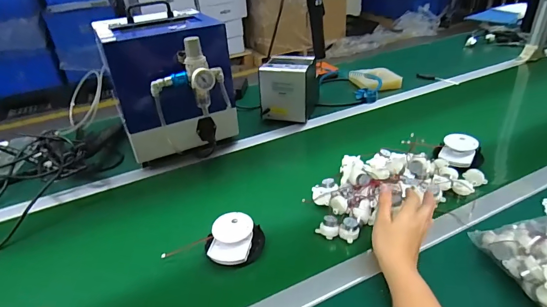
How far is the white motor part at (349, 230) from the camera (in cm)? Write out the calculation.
Endpoints: (349, 216), (349, 243)
Real size ≈ 4.4 cm
Size in pixels = 243 − 216 = 27 px
Focal length ≈ 360 px
Distance from the camera = focal length × real size / size in pixels = 360 × 4.4 / 27 = 58.7 cm
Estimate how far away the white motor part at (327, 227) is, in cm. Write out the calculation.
Endpoints: (336, 217), (323, 236)
Real size ≈ 3.8 cm
Size in pixels = √((336 − 323)² + (236 − 217)²) = 23 px
Distance from the camera = focal length × real size / size in pixels = 360 × 3.8 / 23 = 59.5 cm
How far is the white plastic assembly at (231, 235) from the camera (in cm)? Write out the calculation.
Endpoints: (206, 240), (265, 240)
Real size ≈ 9.4 cm
Size in pixels = 265 − 206 = 59 px
Distance from the camera = focal length × real size / size in pixels = 360 × 9.4 / 59 = 57.4 cm
